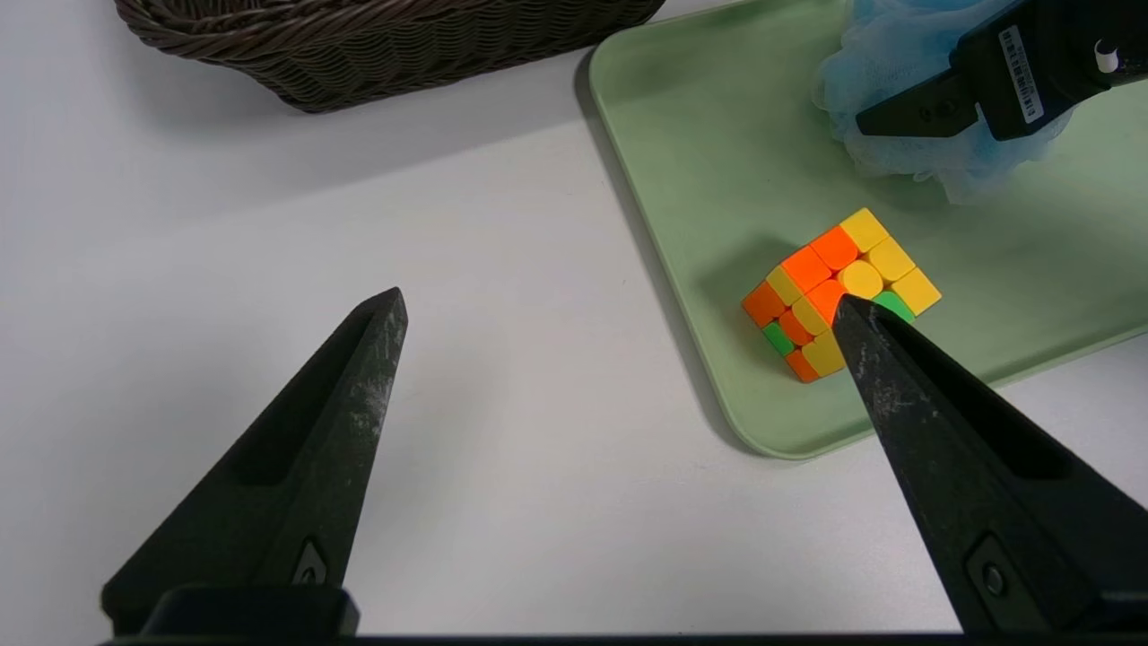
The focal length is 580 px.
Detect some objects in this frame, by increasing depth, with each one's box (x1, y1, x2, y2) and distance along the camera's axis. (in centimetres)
- rubik's cube: [743, 209, 941, 383]; 27.0 cm
- brown wicker basket: [116, 0, 665, 112]; 27.5 cm
- green tray: [590, 0, 1148, 459]; 34.3 cm

